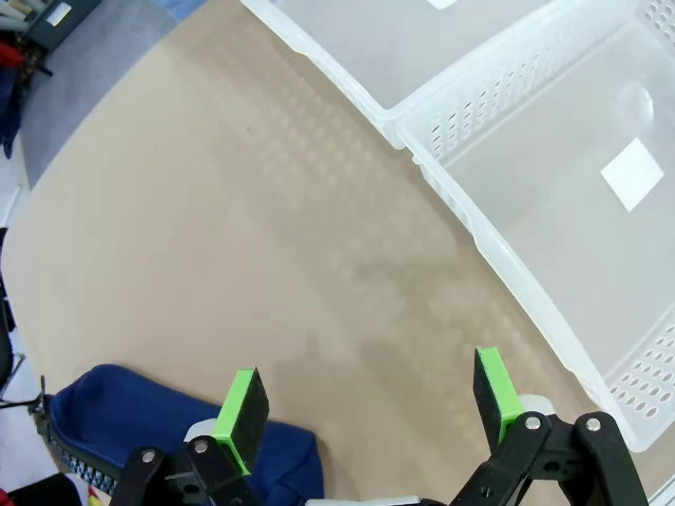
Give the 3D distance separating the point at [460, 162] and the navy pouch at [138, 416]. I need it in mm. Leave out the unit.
286
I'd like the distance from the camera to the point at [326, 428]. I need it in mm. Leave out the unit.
243
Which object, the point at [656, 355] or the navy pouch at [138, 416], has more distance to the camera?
navy pouch at [138, 416]
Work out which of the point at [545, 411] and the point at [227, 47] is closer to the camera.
point at [545, 411]
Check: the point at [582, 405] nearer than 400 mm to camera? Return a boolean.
True
